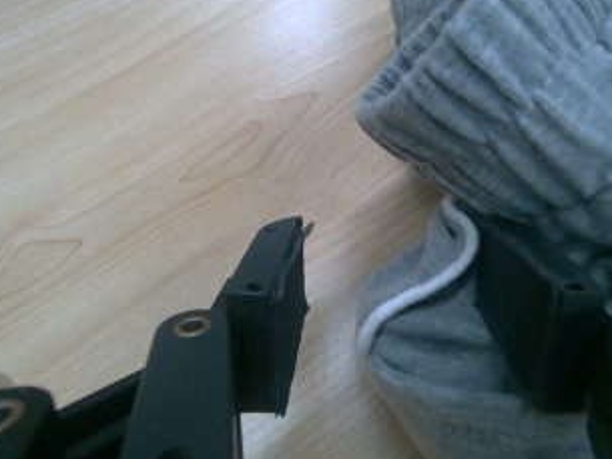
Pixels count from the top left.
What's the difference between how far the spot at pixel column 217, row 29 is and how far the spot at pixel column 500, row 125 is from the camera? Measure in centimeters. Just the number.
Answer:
11.6
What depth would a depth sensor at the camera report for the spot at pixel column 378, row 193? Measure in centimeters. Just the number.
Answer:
15.0
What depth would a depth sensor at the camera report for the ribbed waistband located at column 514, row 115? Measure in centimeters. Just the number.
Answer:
7.8
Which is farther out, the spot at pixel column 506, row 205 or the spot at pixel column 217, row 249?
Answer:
spot at pixel column 217, row 249
